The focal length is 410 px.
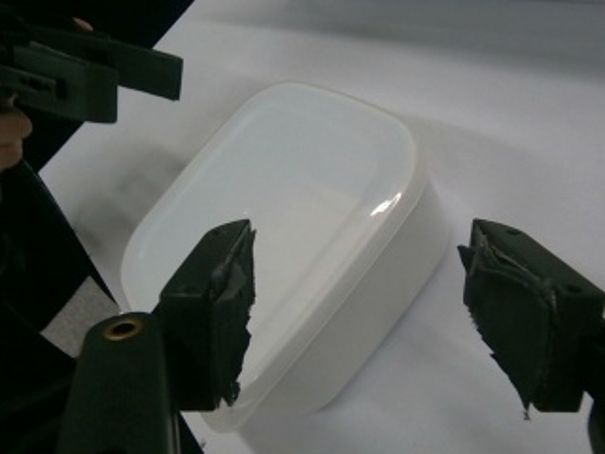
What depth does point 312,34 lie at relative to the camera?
321 mm

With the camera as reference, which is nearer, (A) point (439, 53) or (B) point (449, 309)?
(B) point (449, 309)

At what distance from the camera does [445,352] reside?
16.4cm

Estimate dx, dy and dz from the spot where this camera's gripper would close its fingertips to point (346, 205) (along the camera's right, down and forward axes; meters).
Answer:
(0.000, -0.014, 0.029)

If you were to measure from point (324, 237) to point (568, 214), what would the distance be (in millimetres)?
105

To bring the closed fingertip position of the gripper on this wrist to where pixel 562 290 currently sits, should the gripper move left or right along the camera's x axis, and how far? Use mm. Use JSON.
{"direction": "right", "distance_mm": 28}

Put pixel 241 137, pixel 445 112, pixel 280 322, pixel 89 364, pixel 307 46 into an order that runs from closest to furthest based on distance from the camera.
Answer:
pixel 89 364 < pixel 280 322 < pixel 241 137 < pixel 445 112 < pixel 307 46

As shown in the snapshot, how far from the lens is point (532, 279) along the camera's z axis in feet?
0.238

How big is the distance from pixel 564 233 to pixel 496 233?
0.310 ft

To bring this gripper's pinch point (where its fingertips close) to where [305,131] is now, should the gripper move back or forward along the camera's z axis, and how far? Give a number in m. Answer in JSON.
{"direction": "forward", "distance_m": 0.058}

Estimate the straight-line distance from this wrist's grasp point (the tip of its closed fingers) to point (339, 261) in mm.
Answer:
21

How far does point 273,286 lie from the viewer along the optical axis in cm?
14.4

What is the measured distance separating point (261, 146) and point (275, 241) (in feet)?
0.164

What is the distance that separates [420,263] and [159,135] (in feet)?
0.896

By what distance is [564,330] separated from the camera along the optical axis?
66 millimetres

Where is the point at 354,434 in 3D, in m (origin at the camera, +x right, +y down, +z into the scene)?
(0.022, 0.085, 0.168)

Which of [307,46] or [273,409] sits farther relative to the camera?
[307,46]

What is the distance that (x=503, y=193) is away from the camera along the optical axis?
0.181 metres

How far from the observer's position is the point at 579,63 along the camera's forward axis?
19.0 cm

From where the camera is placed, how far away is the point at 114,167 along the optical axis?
383 mm

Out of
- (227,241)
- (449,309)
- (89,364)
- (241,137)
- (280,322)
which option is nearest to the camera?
(89,364)

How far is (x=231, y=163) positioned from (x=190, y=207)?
27 millimetres

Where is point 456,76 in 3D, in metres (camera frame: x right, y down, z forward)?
(0.087, -0.085, 0.227)

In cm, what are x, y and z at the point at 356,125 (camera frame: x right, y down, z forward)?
(2.1, -3.8, 15.5)

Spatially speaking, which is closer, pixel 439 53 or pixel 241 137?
pixel 241 137

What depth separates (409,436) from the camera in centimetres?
15.7

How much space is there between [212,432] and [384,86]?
216 millimetres
